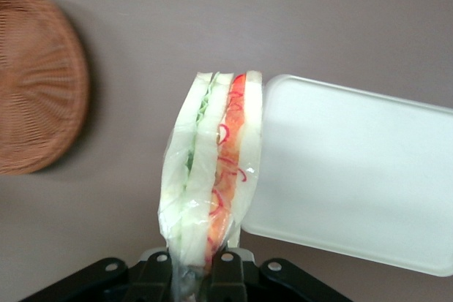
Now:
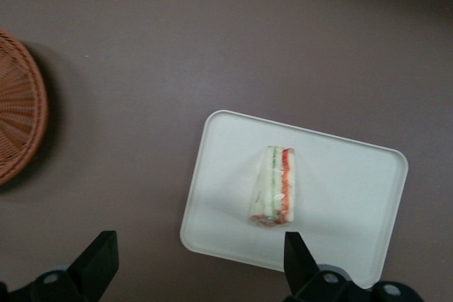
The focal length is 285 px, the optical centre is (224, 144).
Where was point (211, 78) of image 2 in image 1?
[272, 37]
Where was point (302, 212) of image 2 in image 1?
[376, 192]
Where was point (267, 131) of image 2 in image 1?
[339, 100]
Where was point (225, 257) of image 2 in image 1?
[287, 238]
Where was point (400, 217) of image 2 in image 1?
out of view
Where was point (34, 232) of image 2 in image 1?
[85, 211]
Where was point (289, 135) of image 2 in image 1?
[366, 104]
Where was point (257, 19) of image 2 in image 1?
out of view
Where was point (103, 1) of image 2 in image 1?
out of view
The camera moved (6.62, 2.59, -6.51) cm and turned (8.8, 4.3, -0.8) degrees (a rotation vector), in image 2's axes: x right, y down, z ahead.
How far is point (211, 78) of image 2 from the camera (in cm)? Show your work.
Same point in image 1: (272, 37)
Lens distortion: small
With the camera's turn undone = (272, 37) rotated by (-8.8, -4.3, 0.8) degrees = (250, 86)
Parallax in x = 250 − 211 = 39 px
Pixels from centre = 250 − 224 = 26 px
Depth = (focal length × move right − pixels from centre × move ahead) / parallax = (285 × 6.62 − 26 × (-6.51)) / 39 = (1886.7 − (-169.26)) / 39 = 2055.96 / 39 = 52.7 cm
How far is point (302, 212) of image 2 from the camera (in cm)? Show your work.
Same point in image 1: (376, 192)
Lens distortion: small
With the camera's turn undone = (376, 192) rotated by (-8.8, -4.3, 0.8) degrees = (354, 238)
Parallax in x = 354 − 302 = 52 px
Pixels from centre = 354 − 224 = 130 px
Depth = (focal length × move right − pixels from centre × move ahead) / parallax = (285 × 6.62 − 130 × (-6.51)) / 52 = (1886.7 − (-846.3)) / 52 = 2733 / 52 = 52.6 cm
